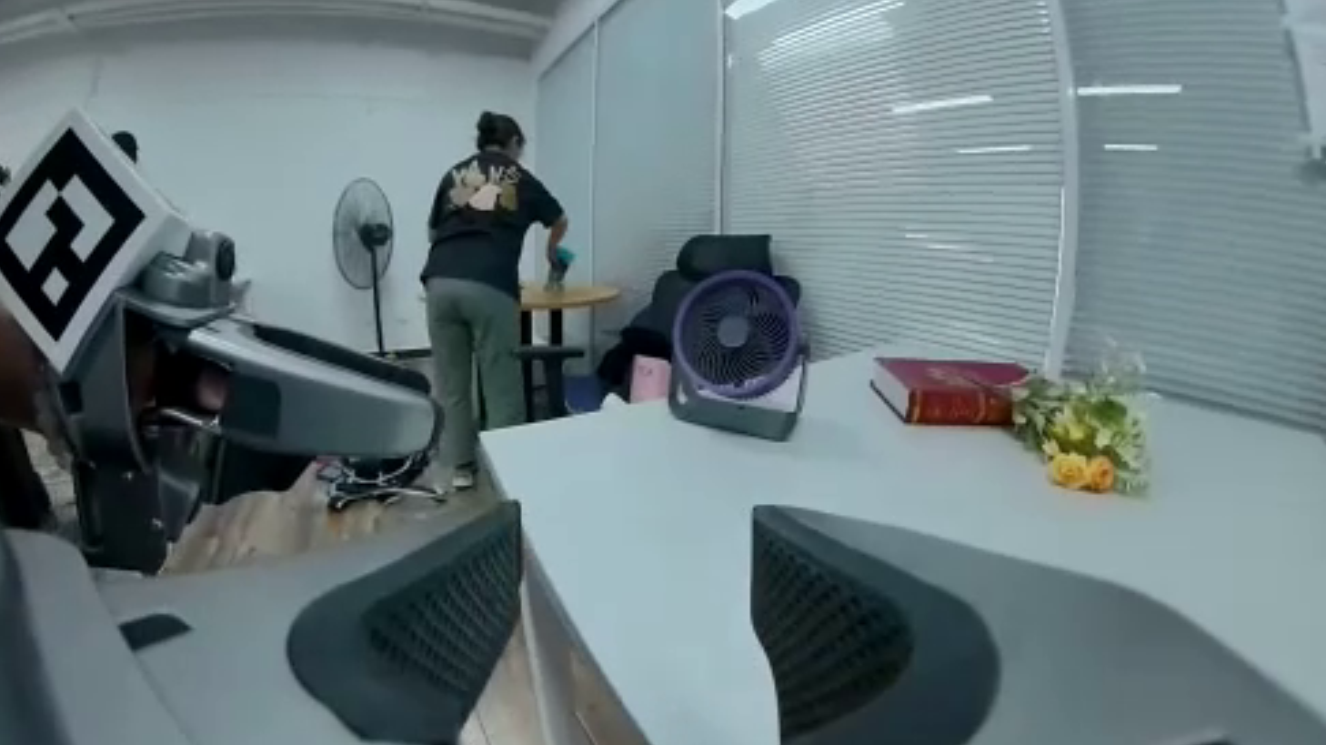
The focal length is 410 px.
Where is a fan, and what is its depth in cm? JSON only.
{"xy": [735, 353], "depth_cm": 48.4}
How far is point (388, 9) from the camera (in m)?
2.43
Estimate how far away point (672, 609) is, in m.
0.23
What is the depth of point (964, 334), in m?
0.83
